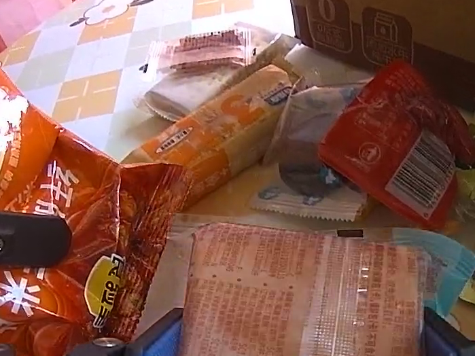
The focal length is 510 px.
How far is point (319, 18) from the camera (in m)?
0.322
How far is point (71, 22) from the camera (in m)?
0.451
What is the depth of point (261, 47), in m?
0.332
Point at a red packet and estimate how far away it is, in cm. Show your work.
Position in the image: (398, 141)
Edge pixels: (351, 102), (454, 174)
Span in the image = sqrt((454 - 351)^2 + (174 - 102)^2) = 126 px
True span ≈ 6.0 cm
Distance from the camera = focal length * true span / span in the image = 510 * 6.0 / 126 = 24.3 cm
